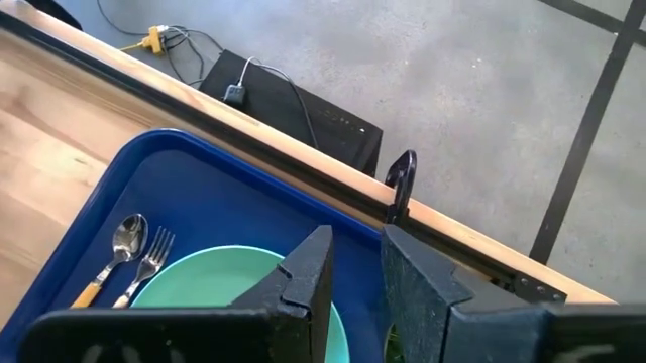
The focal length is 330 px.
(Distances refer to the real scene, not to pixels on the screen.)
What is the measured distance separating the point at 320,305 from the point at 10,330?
1.583 ft

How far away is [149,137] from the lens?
0.405 metres

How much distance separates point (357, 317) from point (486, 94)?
4.183 feet

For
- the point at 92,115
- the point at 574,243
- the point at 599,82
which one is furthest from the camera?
the point at 599,82

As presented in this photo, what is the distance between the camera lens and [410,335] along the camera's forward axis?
0.080 meters

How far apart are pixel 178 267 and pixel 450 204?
3.671 ft

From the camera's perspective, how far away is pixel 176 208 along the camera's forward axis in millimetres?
408

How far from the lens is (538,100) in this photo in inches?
53.83

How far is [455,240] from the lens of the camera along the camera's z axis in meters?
0.395

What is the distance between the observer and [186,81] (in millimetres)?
1344

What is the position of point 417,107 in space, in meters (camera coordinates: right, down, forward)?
(0.365, -0.310, 1.351)

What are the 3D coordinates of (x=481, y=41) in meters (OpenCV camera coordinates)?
(0.664, -0.611, 1.411)

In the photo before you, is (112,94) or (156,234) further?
(112,94)

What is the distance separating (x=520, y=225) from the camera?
1272 millimetres

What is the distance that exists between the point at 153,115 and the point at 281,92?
0.430 meters

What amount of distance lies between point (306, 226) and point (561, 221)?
50.77 inches

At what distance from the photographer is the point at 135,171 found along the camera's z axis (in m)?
0.414

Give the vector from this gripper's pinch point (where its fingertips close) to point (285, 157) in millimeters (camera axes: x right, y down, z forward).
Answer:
(-65, -49, 300)

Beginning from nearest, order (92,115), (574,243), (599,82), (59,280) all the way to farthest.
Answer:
(59,280) → (92,115) → (574,243) → (599,82)

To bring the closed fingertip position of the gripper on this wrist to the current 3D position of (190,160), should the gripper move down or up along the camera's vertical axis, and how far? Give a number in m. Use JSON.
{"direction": "up", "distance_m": 0.046}

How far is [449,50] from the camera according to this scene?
1401 mm

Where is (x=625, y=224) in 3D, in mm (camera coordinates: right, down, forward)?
(1173, 166, 1283)

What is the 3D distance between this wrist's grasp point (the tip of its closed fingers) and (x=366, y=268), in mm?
306

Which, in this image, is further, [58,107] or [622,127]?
[622,127]

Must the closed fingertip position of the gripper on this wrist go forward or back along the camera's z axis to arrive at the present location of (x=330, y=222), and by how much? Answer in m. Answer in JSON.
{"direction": "forward", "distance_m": 0.292}

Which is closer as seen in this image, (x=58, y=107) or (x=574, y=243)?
(x=58, y=107)
